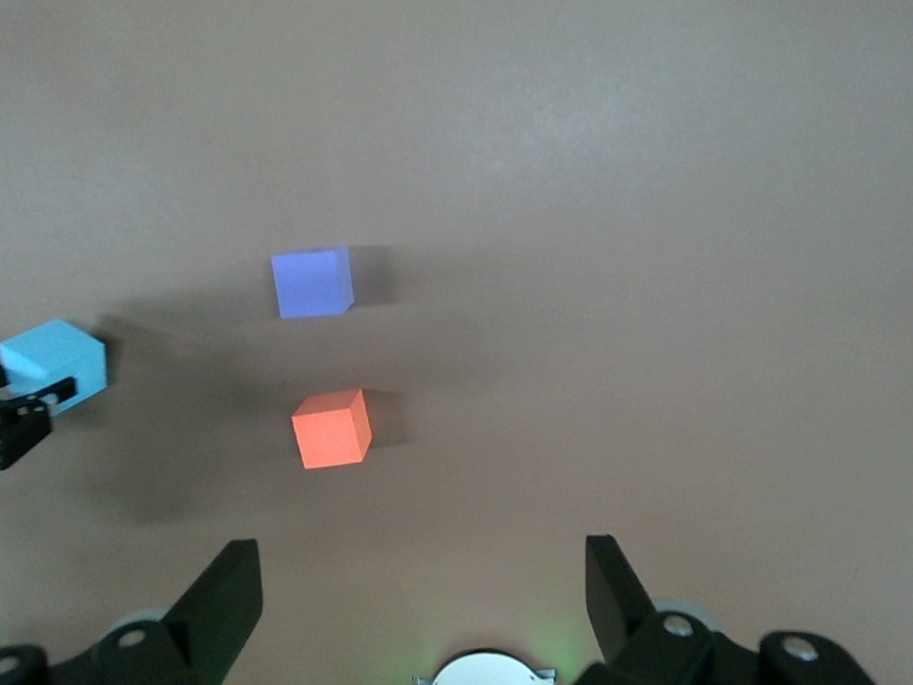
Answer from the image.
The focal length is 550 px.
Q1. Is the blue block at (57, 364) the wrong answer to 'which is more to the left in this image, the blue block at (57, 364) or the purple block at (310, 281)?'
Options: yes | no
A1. no

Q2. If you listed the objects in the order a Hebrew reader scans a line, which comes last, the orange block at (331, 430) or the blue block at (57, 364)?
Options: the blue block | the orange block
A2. the blue block

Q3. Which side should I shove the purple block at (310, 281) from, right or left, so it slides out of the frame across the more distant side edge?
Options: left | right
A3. left

